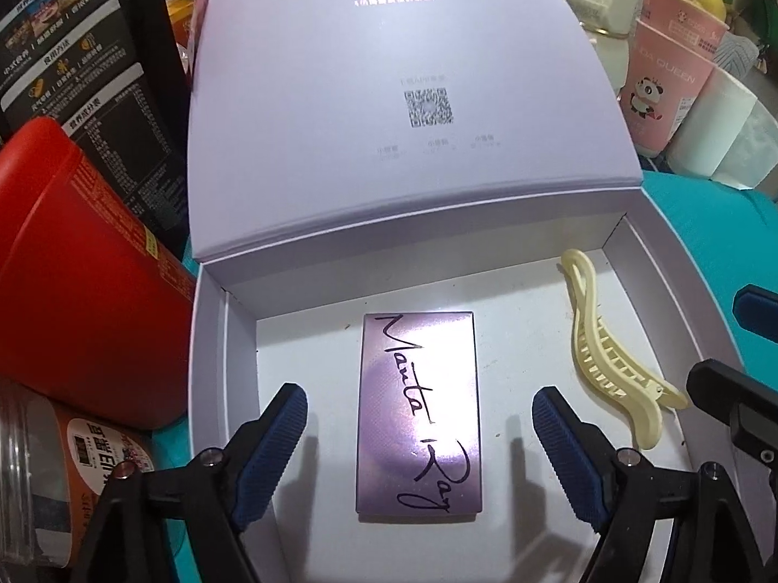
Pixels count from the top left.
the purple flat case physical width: 1.9 in
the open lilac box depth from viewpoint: 4.5 in
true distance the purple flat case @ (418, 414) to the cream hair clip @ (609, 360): 3.6 in
